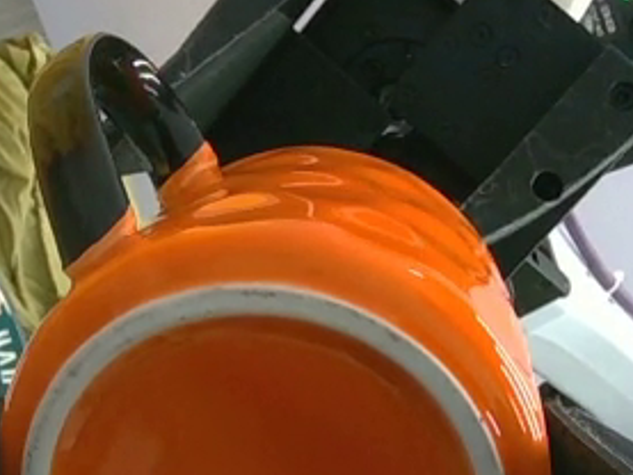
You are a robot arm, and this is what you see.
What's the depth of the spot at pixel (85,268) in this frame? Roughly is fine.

0.13 meters

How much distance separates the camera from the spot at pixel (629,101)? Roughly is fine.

0.24 meters

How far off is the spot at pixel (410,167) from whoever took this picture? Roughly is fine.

0.26 meters

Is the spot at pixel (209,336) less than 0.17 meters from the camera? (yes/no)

yes

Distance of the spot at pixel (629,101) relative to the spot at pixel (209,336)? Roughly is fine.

0.16 meters

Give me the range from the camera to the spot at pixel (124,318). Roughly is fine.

0.12 meters

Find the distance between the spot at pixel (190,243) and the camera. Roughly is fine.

0.12 meters

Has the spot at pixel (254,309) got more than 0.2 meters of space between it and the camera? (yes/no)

no

